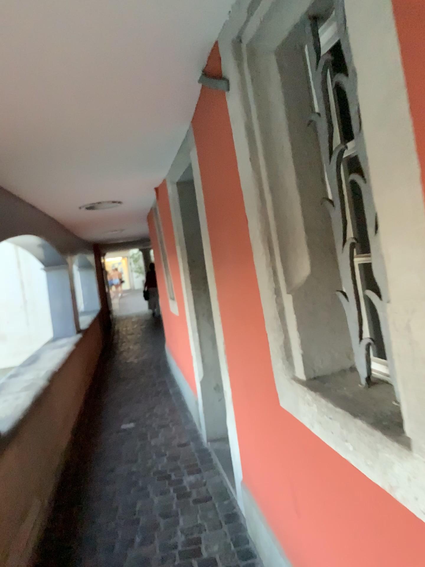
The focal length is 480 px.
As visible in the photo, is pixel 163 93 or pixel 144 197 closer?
pixel 163 93

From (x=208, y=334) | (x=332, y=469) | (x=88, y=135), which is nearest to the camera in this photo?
(x=332, y=469)

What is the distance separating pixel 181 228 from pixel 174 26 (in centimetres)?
207

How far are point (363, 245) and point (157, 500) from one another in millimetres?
2172

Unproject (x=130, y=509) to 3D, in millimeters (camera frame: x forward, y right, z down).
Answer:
(2654, -451, 1293)

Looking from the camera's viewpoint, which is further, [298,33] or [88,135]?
[88,135]

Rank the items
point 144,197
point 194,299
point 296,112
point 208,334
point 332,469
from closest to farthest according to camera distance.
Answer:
1. point 332,469
2. point 296,112
3. point 208,334
4. point 194,299
5. point 144,197

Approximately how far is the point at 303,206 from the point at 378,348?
1.47ft

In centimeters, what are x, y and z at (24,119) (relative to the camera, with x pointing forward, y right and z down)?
(187, -73, -62)

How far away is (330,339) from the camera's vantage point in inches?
52.3

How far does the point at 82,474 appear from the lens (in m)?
3.19

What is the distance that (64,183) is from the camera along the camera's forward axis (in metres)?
3.18

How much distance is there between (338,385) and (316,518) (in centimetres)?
40

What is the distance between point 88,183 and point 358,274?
255 centimetres

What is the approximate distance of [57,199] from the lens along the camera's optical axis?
3.79 m

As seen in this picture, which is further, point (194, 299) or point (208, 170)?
point (194, 299)

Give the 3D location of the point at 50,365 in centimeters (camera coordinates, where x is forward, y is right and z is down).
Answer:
(393, -133, 73)

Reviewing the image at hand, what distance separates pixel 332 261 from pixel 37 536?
2.16m

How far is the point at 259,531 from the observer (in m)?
2.14

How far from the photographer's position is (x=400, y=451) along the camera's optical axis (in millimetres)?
852

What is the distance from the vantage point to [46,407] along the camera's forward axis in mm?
3105

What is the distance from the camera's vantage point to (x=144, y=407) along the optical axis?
439 cm

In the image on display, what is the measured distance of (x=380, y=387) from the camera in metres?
1.16
